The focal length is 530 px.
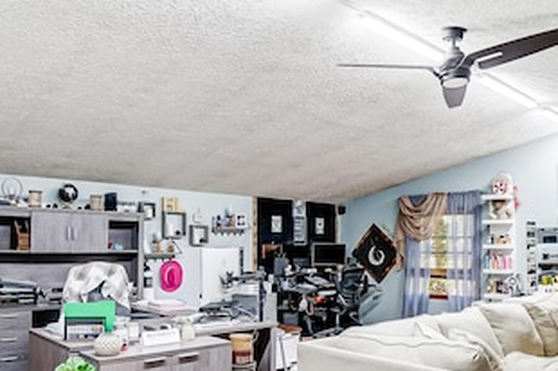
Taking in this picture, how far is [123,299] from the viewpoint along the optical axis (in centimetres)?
385

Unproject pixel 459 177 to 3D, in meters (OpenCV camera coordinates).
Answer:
(2.65, -0.09, 8.01)

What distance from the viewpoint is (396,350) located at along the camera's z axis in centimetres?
255

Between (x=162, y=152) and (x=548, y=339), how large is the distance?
3.86 m

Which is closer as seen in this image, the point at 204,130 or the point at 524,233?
the point at 204,130

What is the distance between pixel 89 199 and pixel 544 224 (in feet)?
19.1

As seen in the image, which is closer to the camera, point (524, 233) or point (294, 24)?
point (294, 24)

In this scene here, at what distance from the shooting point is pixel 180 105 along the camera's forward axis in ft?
14.9

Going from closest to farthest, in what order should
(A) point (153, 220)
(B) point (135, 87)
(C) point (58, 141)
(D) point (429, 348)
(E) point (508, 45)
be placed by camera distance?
(D) point (429, 348) < (E) point (508, 45) < (B) point (135, 87) < (C) point (58, 141) < (A) point (153, 220)

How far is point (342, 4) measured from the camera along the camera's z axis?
340 cm

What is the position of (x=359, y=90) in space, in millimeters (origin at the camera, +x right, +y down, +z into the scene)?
(696, -814, 4816)

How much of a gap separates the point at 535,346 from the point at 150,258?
4.44m

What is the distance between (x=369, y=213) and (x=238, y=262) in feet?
8.65

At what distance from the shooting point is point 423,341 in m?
2.53

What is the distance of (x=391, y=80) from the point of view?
4.70m

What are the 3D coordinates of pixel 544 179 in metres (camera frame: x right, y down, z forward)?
(3.52, -0.06, 7.27)

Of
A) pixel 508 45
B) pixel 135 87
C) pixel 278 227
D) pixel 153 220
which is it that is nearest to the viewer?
pixel 508 45

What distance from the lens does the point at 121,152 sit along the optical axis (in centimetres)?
538

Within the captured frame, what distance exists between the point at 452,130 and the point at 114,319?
4.52 m

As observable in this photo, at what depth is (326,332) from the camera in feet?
24.3

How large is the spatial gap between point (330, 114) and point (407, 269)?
3.88 metres

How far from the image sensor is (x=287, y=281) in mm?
7448

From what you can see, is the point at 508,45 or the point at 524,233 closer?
the point at 508,45
